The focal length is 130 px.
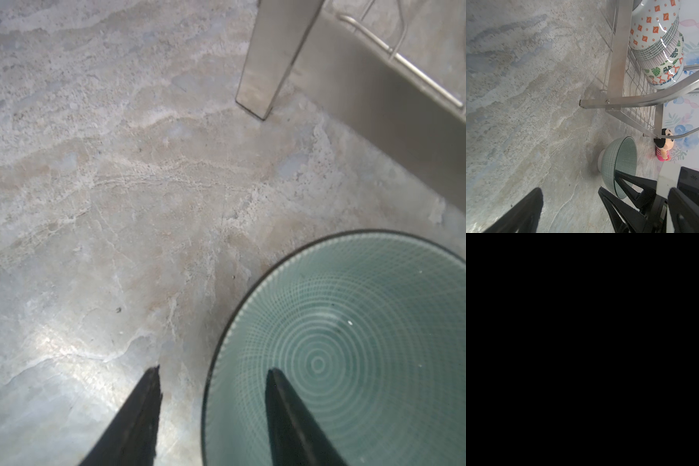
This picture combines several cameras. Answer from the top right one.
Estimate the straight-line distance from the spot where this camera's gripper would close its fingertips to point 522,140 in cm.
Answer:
11.6

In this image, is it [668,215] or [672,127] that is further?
[672,127]

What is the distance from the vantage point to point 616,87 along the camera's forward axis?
0.208m

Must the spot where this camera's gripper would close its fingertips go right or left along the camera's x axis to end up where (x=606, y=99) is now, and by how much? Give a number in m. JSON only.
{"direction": "right", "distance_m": 0.019}

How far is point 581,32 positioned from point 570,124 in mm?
149

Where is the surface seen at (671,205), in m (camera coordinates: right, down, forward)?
(0.062, 0.058, 0.079)

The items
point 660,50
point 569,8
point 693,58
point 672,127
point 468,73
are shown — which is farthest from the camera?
point 672,127

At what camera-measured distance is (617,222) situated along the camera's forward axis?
193mm

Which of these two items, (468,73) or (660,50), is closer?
(468,73)

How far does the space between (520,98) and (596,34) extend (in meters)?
0.192

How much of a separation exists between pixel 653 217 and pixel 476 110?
0.763 feet

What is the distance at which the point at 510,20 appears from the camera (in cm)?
15.6

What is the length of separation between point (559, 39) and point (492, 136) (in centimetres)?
14.5

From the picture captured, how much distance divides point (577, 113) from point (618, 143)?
0.089m

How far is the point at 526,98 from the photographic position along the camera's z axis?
16.8 centimetres

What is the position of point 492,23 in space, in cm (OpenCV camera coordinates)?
(-8.3, -8.3, 14.5)

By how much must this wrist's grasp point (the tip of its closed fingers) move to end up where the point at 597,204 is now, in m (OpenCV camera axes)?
(0.017, 0.124, 0.184)

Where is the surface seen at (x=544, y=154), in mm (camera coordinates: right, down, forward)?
(-48, 47, 186)

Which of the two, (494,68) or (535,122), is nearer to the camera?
(494,68)

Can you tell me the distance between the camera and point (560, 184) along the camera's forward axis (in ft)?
0.674

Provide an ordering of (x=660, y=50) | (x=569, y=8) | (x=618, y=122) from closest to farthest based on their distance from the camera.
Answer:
(x=569, y=8) < (x=660, y=50) < (x=618, y=122)

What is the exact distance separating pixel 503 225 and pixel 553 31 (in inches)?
7.89

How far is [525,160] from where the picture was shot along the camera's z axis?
0.168 m

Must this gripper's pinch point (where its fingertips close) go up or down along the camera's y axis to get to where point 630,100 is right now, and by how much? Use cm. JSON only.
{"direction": "up", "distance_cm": 7.3}

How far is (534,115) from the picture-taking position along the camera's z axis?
17.6 cm

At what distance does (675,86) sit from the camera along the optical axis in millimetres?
129

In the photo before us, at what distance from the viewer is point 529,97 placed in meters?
0.171
